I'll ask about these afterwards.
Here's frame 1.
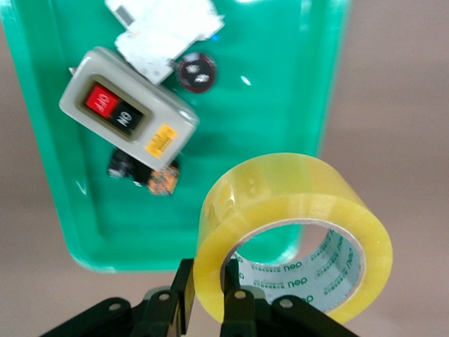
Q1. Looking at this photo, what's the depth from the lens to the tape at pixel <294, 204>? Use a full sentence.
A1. The camera's distance to the tape at pixel <294, 204> comes out to 12.5 centimeters.

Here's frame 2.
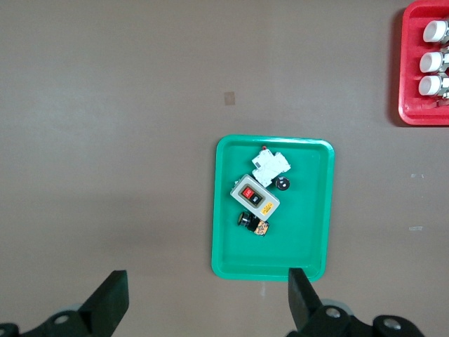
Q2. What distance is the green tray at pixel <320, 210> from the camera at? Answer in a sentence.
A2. From the look of it, the green tray at pixel <320, 210> is 62.9 centimeters from the camera.

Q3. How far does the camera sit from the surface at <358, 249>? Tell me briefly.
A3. The surface at <358, 249> is at a depth of 64.9 centimeters.

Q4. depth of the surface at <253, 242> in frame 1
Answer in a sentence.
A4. The surface at <253, 242> in frame 1 appears at a camera distance of 34.3 centimeters.

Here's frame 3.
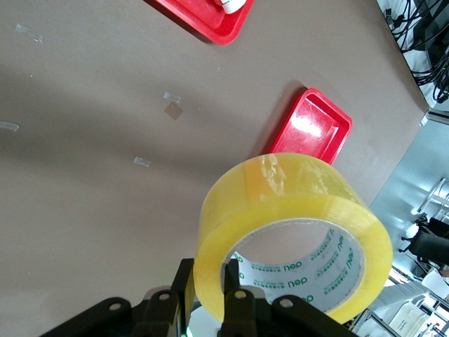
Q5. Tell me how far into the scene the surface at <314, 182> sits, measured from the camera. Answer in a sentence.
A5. In this image, the depth of the surface at <314, 182> is roughly 13.3 centimeters.

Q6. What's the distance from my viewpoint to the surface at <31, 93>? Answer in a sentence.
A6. The photo places the surface at <31, 93> at a depth of 37.6 centimeters.

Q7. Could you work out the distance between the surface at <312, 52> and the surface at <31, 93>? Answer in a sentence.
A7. The distance of the surface at <312, 52> from the surface at <31, 93> is about 56.2 centimeters.

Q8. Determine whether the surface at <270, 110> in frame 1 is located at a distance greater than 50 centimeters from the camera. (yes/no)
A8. No

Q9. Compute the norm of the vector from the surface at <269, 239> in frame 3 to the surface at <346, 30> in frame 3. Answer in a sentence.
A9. The vector from the surface at <269, 239> in frame 3 to the surface at <346, 30> in frame 3 has a length of 60.4 centimeters.

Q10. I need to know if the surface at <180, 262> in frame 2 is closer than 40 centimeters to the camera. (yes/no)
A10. No

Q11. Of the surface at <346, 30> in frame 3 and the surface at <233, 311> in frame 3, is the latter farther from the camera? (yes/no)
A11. No

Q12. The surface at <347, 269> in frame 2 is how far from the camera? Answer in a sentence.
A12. The photo places the surface at <347, 269> in frame 2 at a depth of 65.4 centimeters.

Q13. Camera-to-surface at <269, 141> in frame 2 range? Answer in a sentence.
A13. From where the picture was taken, the surface at <269, 141> in frame 2 is about 60.9 centimeters away.

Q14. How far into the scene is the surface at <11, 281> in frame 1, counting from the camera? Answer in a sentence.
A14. The camera sees the surface at <11, 281> in frame 1 at a depth of 35.8 centimeters.

